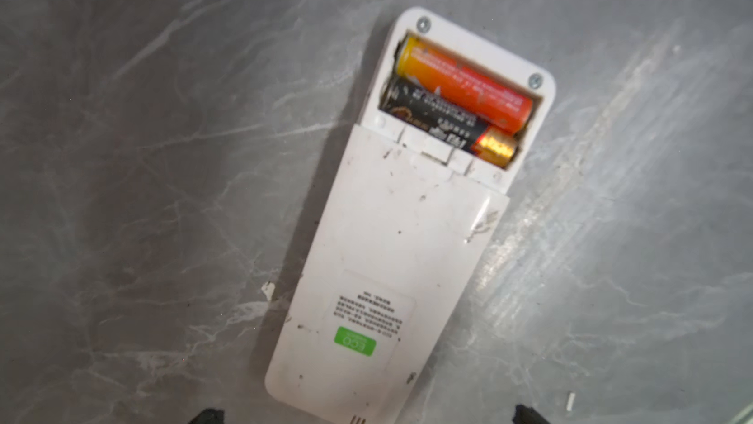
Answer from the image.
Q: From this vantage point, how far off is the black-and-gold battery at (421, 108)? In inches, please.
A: 3.7 in.
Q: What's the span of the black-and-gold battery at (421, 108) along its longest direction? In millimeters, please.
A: 44 mm.
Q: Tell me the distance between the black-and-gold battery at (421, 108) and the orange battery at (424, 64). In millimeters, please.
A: 11 mm.
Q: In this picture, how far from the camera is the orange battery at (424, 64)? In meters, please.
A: 0.091 m.
